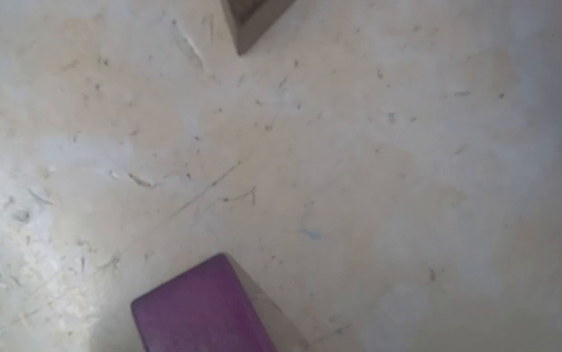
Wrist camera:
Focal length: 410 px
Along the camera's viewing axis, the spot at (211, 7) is 0.099 m out.
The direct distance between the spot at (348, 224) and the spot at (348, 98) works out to 0.029 m.
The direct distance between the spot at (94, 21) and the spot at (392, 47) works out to 0.073 m.
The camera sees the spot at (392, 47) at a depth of 0.104 m.
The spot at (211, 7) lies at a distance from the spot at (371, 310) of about 0.082 m.
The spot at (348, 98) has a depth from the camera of 0.104 m.
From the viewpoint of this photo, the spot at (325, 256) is 0.108 m away.
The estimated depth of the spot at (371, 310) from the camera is 0.110 m.
